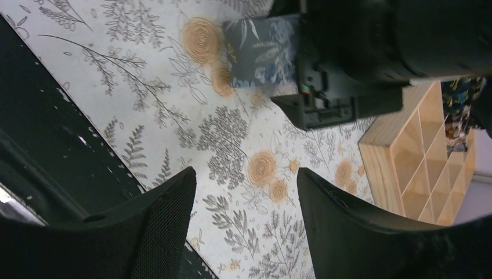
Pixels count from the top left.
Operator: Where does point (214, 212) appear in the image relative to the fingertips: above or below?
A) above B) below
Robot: B
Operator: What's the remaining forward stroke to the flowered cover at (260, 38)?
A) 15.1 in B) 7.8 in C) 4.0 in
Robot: C
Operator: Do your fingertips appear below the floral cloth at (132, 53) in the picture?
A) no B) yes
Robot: B
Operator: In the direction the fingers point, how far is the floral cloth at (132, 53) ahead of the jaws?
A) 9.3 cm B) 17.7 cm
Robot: A
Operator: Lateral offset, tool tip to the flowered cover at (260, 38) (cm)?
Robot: 1.0 cm to the right
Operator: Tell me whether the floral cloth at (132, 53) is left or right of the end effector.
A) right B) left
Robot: B
